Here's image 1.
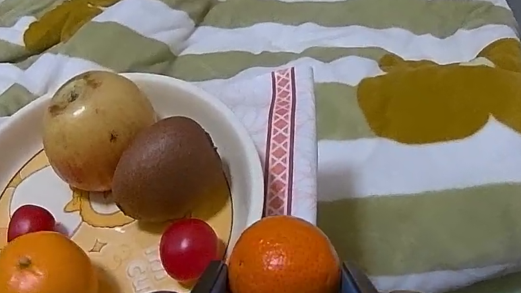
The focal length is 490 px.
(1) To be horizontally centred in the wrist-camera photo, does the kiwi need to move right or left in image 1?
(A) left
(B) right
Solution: B
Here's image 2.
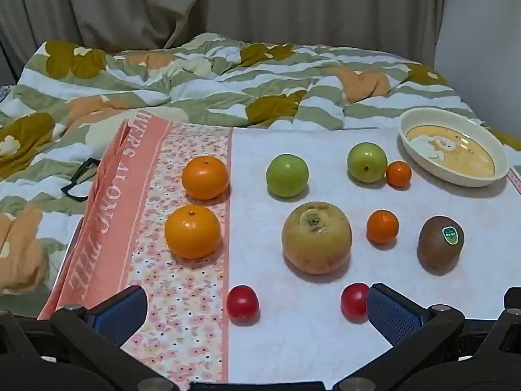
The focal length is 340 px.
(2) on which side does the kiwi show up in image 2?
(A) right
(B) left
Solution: A
